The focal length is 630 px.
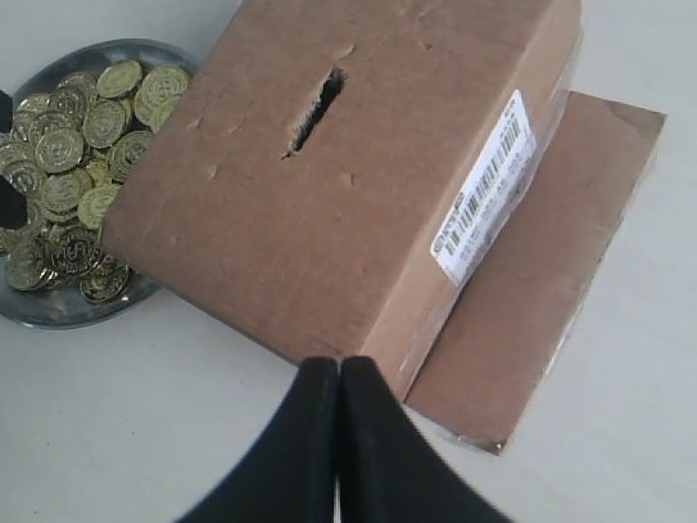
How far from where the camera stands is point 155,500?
34.8 cm

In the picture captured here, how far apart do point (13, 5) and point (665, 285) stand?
0.514 meters

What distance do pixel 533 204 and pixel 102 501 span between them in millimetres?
284

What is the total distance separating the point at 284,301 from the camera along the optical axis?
24.2cm

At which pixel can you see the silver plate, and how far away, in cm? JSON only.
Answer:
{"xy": [4, 293], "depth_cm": 40.7}

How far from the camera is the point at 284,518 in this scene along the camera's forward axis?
6.9 centimetres

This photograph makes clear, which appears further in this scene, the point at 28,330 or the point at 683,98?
the point at 28,330

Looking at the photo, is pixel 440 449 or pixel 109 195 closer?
pixel 440 449

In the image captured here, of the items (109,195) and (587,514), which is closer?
(587,514)

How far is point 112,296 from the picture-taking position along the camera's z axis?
1.265 ft

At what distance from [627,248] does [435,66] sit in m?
0.143

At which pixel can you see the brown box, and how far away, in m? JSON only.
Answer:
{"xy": [351, 150], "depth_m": 0.254}

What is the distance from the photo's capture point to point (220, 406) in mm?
354

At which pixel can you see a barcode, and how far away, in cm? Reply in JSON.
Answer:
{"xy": [481, 188], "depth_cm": 26.2}

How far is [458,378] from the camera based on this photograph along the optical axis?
0.318 m

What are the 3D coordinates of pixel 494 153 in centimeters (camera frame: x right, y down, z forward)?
(6.0, -4.4, 25.9)

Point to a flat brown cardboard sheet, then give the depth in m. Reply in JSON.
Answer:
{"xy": [544, 279], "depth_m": 0.323}

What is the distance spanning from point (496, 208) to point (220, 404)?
0.185m

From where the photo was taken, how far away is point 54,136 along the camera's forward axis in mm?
433

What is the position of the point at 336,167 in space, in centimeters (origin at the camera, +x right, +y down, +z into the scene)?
(-0.5, -3.8, 25.3)

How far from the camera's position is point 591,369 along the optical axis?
309 millimetres
